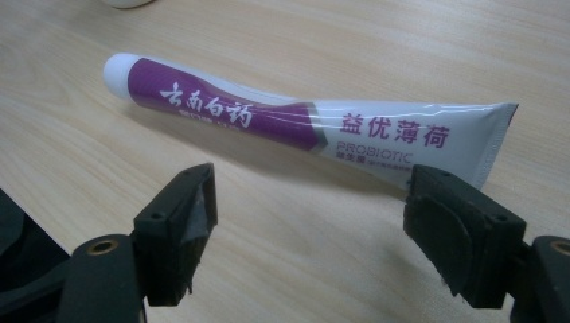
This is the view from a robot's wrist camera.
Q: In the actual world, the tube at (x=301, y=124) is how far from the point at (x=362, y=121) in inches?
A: 0.9
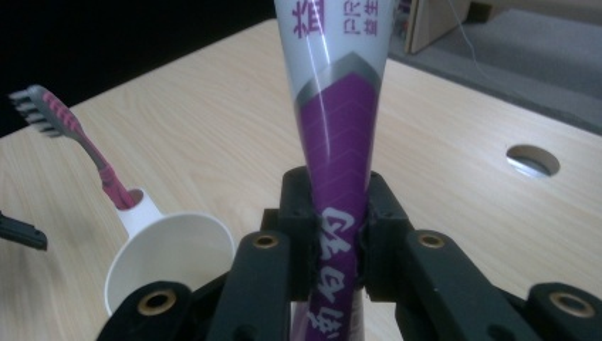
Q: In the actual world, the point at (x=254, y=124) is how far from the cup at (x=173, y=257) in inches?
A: 9.2
